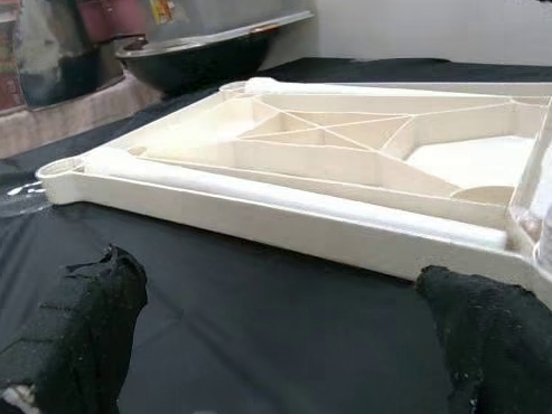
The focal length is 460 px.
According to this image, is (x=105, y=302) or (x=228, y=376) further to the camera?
(x=228, y=376)

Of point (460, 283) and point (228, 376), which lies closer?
point (460, 283)

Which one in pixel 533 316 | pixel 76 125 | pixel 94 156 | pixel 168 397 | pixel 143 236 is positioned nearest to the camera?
pixel 533 316

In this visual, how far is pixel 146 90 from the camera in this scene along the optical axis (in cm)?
100.0

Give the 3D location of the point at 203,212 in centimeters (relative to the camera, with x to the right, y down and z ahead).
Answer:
(-6.0, 0.4, 37.4)

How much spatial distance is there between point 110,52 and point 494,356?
3.932ft

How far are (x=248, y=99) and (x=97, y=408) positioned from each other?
57.8 centimetres

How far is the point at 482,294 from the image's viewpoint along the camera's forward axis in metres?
0.083

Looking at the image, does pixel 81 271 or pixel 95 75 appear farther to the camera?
pixel 95 75

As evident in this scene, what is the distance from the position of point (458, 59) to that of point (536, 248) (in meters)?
0.630

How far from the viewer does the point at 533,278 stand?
21.1 cm

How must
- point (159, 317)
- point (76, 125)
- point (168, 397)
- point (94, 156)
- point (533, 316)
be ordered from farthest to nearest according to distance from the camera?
point (76, 125), point (94, 156), point (159, 317), point (168, 397), point (533, 316)

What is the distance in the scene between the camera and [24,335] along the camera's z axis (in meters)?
0.066

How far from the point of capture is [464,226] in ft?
0.831

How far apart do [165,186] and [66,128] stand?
71.4 cm

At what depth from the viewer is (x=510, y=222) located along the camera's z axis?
0.241 meters

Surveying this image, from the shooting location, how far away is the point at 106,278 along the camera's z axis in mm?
84

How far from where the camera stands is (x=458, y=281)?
0.301 feet

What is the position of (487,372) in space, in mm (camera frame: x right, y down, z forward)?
(35, 28, 77)

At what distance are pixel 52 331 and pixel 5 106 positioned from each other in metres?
1.061

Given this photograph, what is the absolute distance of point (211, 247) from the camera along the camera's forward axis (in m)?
0.363

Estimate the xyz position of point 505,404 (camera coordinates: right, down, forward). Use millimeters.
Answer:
(35, 31, 72)

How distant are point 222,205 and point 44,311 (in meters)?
0.287
